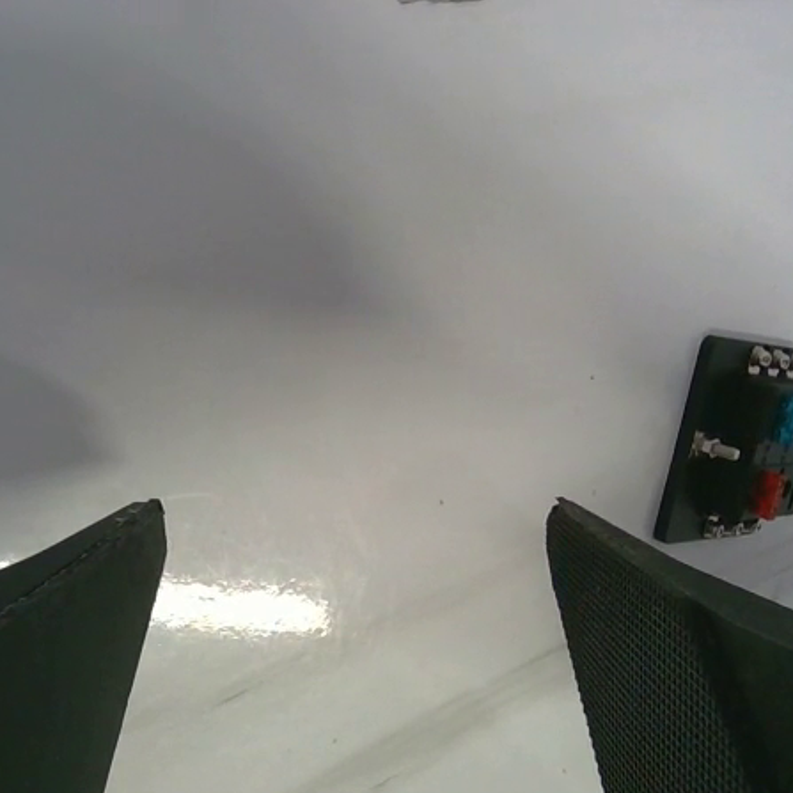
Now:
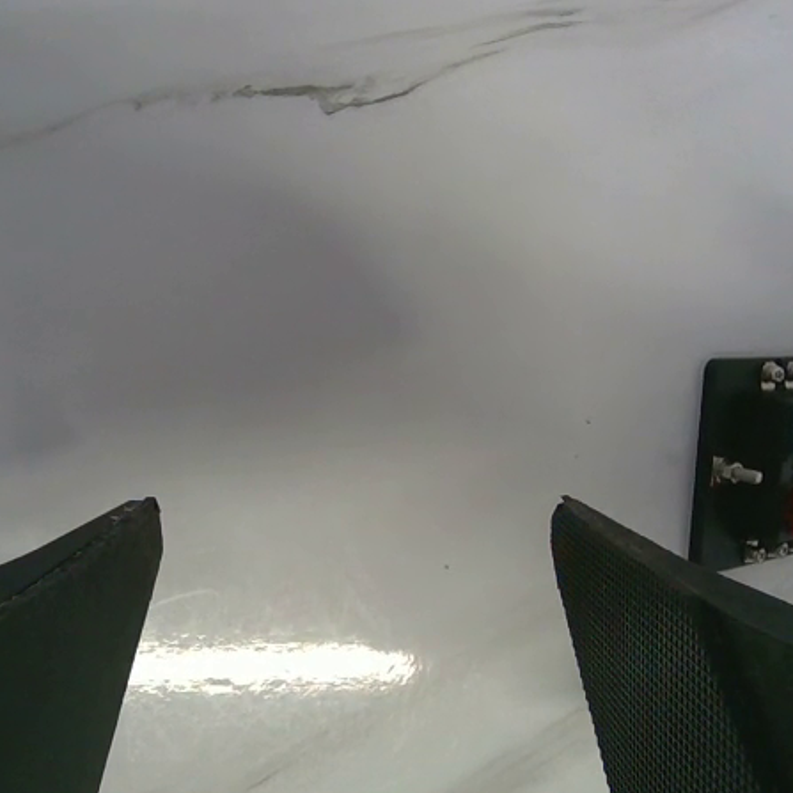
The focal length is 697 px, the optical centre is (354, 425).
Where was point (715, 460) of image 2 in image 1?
[697, 434]
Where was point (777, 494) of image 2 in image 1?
[749, 473]
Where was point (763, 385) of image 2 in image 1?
[750, 369]
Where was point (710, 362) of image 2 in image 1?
[707, 338]
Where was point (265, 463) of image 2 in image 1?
[279, 376]
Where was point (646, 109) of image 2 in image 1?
[692, 72]
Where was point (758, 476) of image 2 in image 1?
[736, 453]
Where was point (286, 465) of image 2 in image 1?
[300, 381]
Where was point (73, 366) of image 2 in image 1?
[97, 242]
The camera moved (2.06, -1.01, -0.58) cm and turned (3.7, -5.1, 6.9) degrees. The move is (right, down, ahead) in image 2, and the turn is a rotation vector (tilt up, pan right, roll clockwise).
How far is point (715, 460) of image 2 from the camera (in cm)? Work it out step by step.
Match in image 1: (697, 434)
Lens distortion: small
Corrected for the turn = (697, 434) rotated by (-3.7, 5.1, -6.9) degrees = (779, 433)
Disparity in x = 779 - 715 = 64 px
Pixels from centre = 779 - 354 = 425 px
Depth = (focal length * move right - pixels from centre * move ahead) / disparity = (697 * 2.06 - 425 * (-0.58)) / 64 = (1435.82 - (-246.5)) / 64 = 1682.32 / 64 = 26.3 cm
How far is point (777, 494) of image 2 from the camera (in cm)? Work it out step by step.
Match in image 1: (749, 473)
Lens distortion: small
Corrected for the turn = (749, 473) rotated by (-3.7, 5.1, -6.9) degrees = (843, 468)
Disparity in x = 843 - 777 = 66 px
Pixels from centre = 843 - 354 = 489 px
Depth = (focal length * move right - pixels from centre * move ahead) / disparity = (697 * 2.06 - 489 * (-0.58)) / 66 = (1435.82 - (-283.62)) / 66 = 1719.44 / 66 = 26.1 cm
